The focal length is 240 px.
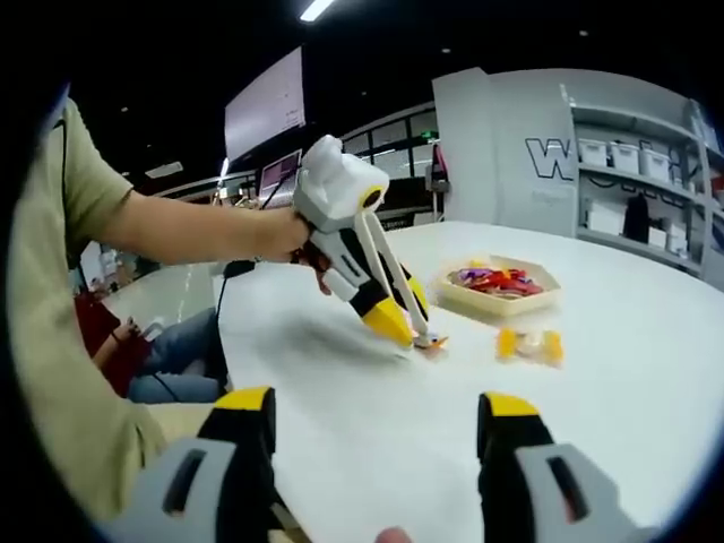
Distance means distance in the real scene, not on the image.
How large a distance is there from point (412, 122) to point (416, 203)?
1.65 metres

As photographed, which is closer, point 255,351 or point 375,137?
point 255,351

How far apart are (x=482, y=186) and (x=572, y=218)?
1083 mm

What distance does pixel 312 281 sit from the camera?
1.559 feet

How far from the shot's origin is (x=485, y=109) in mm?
1906

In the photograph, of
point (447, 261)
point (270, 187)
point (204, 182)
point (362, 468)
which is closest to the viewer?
point (362, 468)

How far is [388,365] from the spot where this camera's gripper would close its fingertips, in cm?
9.7

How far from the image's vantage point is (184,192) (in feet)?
11.78

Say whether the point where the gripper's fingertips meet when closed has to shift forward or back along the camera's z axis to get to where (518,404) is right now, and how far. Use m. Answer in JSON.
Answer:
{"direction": "back", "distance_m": 0.043}

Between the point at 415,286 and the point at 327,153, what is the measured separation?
15.9 cm

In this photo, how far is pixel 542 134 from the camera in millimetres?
1622

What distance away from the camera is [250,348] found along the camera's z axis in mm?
259

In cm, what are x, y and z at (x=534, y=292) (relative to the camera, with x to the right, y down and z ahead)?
(24.0, 1.1, 29.5)

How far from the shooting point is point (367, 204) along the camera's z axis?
0.679 feet

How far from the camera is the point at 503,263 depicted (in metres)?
0.41

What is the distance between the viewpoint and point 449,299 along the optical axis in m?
0.35

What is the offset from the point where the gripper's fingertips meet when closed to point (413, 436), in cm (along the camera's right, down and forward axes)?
(1.7, 5.3, 1.6)

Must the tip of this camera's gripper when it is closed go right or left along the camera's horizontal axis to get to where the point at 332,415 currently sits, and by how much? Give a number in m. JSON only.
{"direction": "left", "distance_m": 0.044}

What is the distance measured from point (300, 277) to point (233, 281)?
0.20 m

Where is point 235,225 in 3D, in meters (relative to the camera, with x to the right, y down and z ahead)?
(-0.148, -0.064, 0.220)

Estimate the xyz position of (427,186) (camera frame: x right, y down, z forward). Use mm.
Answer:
(633, -1160, 2575)

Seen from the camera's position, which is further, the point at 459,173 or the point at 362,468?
the point at 459,173

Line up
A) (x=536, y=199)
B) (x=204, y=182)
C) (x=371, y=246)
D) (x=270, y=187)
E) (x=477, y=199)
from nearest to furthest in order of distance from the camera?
(x=371, y=246)
(x=270, y=187)
(x=536, y=199)
(x=477, y=199)
(x=204, y=182)

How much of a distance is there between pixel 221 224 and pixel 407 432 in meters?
0.27

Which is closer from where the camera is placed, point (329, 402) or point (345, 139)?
point (329, 402)

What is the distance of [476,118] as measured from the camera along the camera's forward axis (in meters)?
2.02

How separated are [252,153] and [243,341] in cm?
85.7
